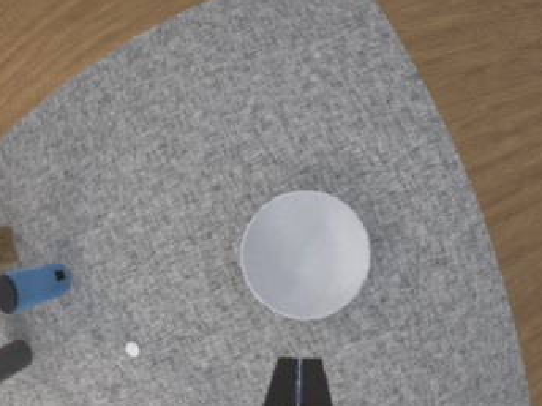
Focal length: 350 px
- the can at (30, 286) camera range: 38.7 centimeters.
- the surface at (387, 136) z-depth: 46.6 centimeters.
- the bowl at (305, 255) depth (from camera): 46.1 centimeters.
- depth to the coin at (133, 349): 47.2 centimeters.
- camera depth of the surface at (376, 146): 46.6 centimeters.
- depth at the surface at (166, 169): 48.5 centimeters.
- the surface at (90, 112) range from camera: 50.0 centimeters.
